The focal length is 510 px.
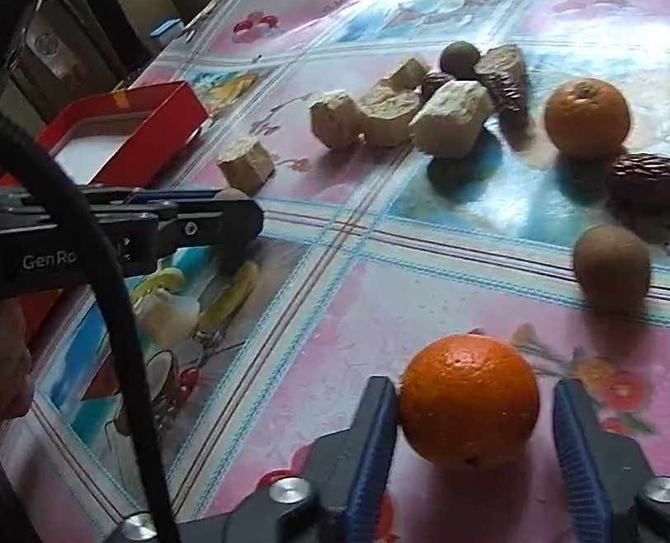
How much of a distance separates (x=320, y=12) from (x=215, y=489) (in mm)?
389

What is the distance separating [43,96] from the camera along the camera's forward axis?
1562 millimetres

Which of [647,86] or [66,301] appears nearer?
[647,86]

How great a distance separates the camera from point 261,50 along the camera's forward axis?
15.88 inches

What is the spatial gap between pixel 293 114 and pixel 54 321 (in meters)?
0.19

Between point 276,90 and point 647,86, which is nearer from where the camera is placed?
point 647,86

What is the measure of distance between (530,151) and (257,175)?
0.13 m

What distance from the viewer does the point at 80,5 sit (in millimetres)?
1600

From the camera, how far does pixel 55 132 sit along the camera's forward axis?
467mm

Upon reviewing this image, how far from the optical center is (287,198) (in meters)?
0.24

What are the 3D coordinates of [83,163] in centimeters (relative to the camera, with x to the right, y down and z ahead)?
(-22.1, -8.8, 39.3)

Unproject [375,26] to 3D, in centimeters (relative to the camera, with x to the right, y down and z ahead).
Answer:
(2.1, -17.4, 33.4)

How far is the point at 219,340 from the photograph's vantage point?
197 mm

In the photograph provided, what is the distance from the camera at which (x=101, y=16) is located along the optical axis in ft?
5.52

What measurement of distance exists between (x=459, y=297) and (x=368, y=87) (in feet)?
0.54

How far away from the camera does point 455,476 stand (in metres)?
0.12

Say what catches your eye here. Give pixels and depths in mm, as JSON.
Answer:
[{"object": "orange", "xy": [469, 400], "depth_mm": 104}]

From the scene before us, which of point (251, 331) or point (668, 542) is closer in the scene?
point (668, 542)
